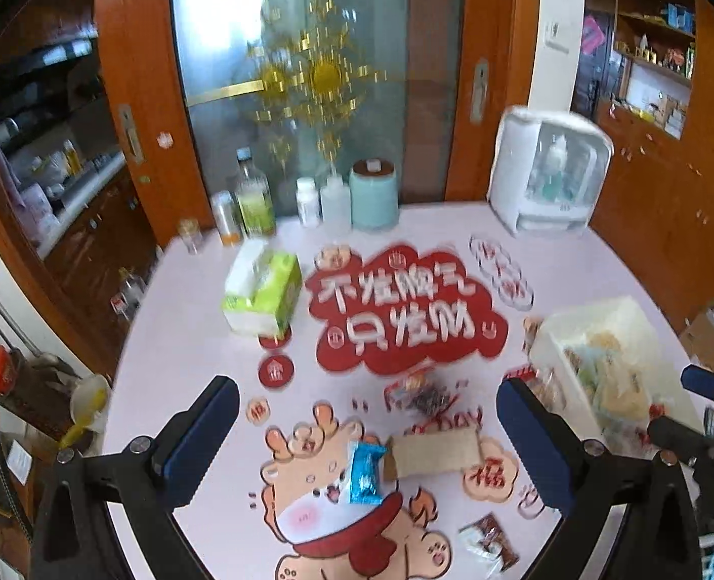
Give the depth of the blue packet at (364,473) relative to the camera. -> The depth of the blue packet at (364,473) is 12.3 in.
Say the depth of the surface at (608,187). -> Relative to the camera, the surface at (608,187) sits at a depth of 61.1 in.
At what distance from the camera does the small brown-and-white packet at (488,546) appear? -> Relative to the camera, the small brown-and-white packet at (488,546) sits at a depth of 9.8 in.
